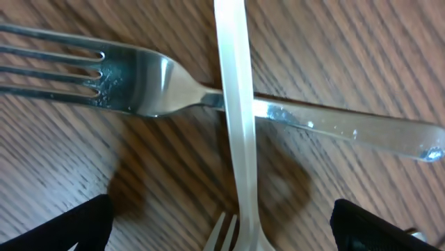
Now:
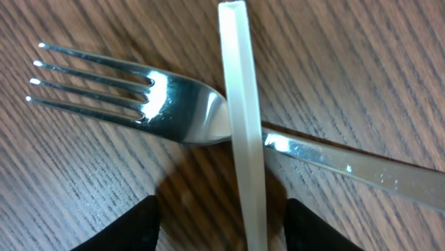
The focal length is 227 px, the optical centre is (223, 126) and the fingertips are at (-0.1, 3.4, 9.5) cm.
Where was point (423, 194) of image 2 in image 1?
[379, 140]
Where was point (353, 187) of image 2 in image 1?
[317, 141]
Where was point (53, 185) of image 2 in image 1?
[13, 176]
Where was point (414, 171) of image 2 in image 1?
[370, 119]
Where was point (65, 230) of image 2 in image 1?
[35, 220]
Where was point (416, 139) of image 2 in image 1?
[371, 88]
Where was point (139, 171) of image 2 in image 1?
[105, 150]
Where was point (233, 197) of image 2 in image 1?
[203, 164]
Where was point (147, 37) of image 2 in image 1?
[91, 8]
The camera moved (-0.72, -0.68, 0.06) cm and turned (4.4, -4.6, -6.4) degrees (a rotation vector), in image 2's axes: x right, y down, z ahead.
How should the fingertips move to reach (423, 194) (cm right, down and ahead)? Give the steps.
Same point in image 1: (379, 140)
Lens distortion: small
Without the rotation = (379, 140) rotated by (-4.4, 4.6, 6.4) degrees = (406, 179)
Disparity in x = 406 - 423 = -17 px
Pixels from centre = 406 - 223 = 183 px
Depth = (focal length * move right - pixels from centre * move ahead) / disparity = (227 * (-0.72) - 183 * 0.06) / (-17) = (-163.44 - 10.98) / (-17) = -174.42 / (-17) = 10.3 cm
Right of the camera = (x - centre x) * depth / focal length = (423 - 223) * 10.3 / 227 = 9.1 cm
Down from the camera = (y - centre y) * depth / focal length = (194 - 126) * 10.3 / 227 = 3.1 cm
Offset = (right, down, depth) - fingertips = (9.1, 3.1, 10.3) - (-0.1, 3.4, 9.5) = (9.2, -0.3, 0.8) cm
Is that point where the fingertips would close? no
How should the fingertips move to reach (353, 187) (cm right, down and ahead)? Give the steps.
Same point in image 1: (317, 141)
Lens distortion: small
Without the rotation = (317, 141) rotated by (-4.4, 4.6, 6.4) degrees = (337, 171)
Disparity in x = 337 - 353 = -16 px
Pixels from centre = 337 - 223 = 114 px
Depth = (focal length * move right - pixels from centre * move ahead) / disparity = (227 * (-0.72) - 114 * 0.06) / (-16) = (-163.44 - 6.84) / (-16) = -170.28 / (-16) = 10.6 cm
Right of the camera = (x - centre x) * depth / focal length = (353 - 223) * 10.6 / 227 = 6.1 cm
Down from the camera = (y - centre y) * depth / focal length = (187 - 126) * 10.6 / 227 = 2.8 cm
Offset = (right, down, depth) - fingertips = (6.1, 2.8, 10.6) - (-0.1, 3.4, 9.5) = (6.2, -0.6, 1.1) cm
Is that point where the fingertips would close? no
